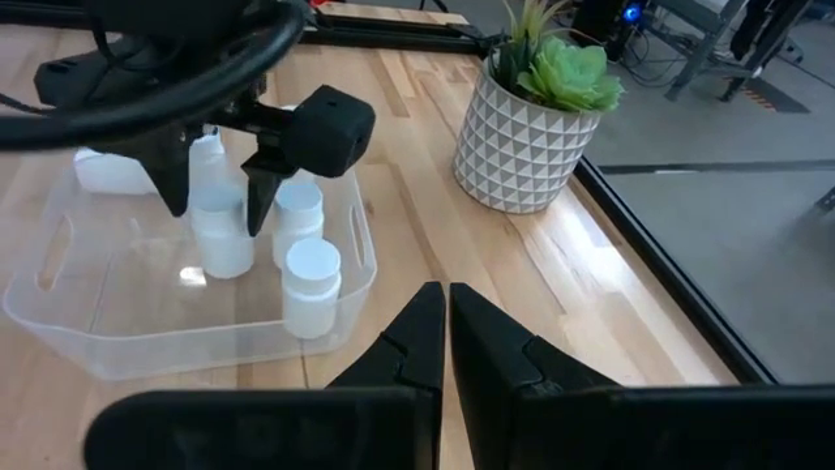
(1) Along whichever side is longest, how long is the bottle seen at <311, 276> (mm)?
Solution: About 71 mm.
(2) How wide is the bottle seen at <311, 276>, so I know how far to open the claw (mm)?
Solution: About 38 mm.
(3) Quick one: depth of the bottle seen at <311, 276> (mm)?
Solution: About 268 mm.
